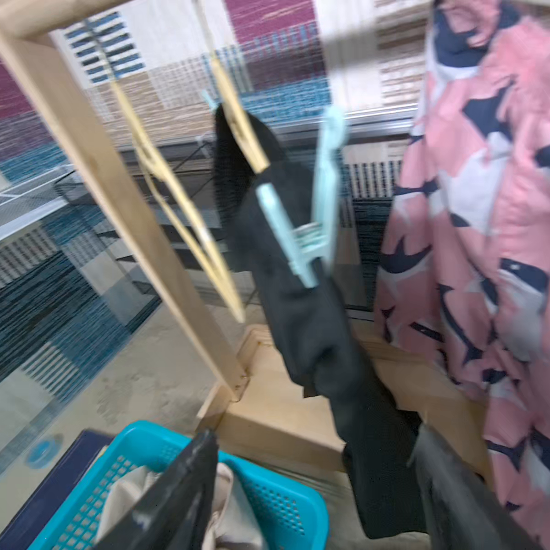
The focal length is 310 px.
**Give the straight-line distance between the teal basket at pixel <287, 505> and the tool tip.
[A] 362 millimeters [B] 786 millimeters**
[A]

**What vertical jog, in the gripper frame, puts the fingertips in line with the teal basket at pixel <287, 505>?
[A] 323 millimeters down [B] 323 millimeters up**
[A]

